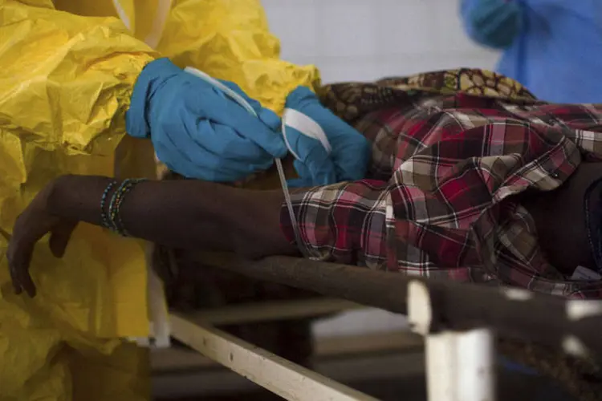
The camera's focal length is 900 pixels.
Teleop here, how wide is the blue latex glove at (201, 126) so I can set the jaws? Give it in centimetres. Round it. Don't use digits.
eleven centimetres
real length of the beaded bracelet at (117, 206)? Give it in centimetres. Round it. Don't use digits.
six centimetres
